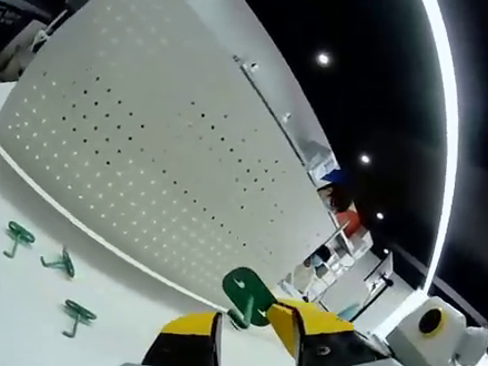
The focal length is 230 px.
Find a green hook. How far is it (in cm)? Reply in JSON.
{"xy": [247, 293], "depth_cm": 14.0}
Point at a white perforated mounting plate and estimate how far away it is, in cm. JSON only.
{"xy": [159, 130], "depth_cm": 31.8}
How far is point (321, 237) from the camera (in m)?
0.594
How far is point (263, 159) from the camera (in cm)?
41.4
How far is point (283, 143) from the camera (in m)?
0.416
